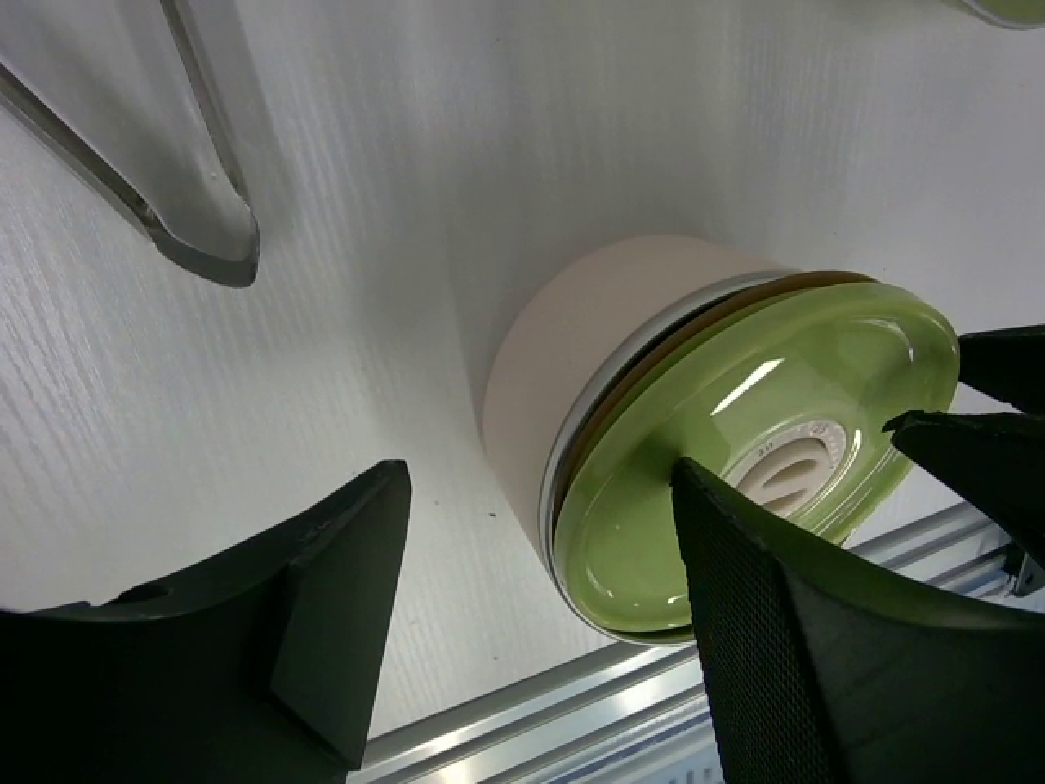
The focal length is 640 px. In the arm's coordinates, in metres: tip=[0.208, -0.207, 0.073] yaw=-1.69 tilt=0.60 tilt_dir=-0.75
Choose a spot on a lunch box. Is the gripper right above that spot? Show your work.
Lunch box: at (572, 351)
Going straight down, the gripper lands at: (534, 474)
Offset right in the image ≈ 0.016 m
Offset up in the image ≈ 0.023 m
Image right, in the arm's axes = (cos(yaw), sin(yaw)) = (cos(-1.69), sin(-1.69)) = (-0.119, -0.993)
Image up, in the arm's axes = (-sin(yaw), cos(yaw)) = (0.993, -0.119)
Move = offset right · image right + offset up · image up = 0.016 · (-0.119, -0.993) + 0.023 · (0.993, -0.119) = (0.021, -0.019) m
Goal = tip + move = (0.208, -0.207) + (0.021, -0.019) = (0.229, -0.226) m
Distance to move = √(0.021² + (-0.019)²) = 0.028 m
Lined up (within 0.02 m)? 0.028 ≥ 0.02, so no
